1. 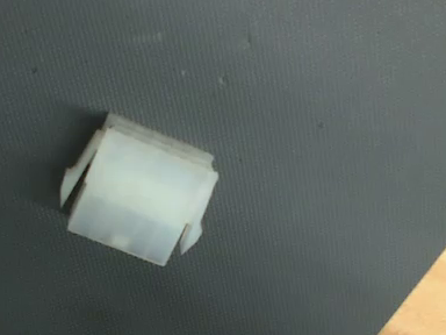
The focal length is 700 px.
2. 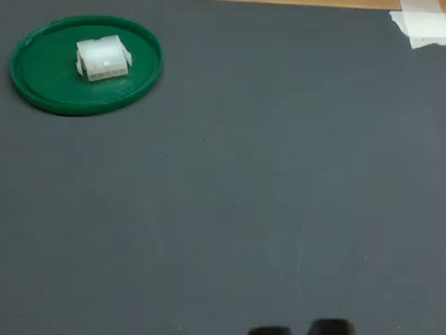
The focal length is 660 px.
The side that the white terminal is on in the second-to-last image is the left.
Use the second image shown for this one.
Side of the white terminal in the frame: left.
